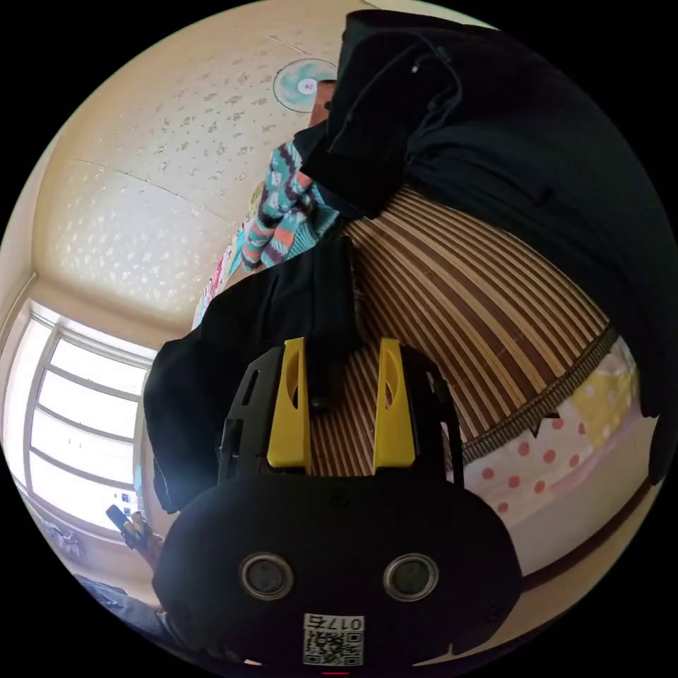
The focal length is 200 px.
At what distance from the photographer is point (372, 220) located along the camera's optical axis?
0.308m

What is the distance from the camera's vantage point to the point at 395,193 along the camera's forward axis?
0.290 m

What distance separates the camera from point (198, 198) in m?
1.127

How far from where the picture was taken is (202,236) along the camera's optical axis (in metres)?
1.406

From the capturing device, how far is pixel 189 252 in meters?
1.458

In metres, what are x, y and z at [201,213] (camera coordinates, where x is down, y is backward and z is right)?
(-1.147, -1.244, -1.213)

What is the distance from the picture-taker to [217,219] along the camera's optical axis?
52.91 inches

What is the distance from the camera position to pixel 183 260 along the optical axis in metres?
1.487

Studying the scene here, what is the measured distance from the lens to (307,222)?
392 mm

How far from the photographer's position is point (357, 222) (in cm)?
33.7
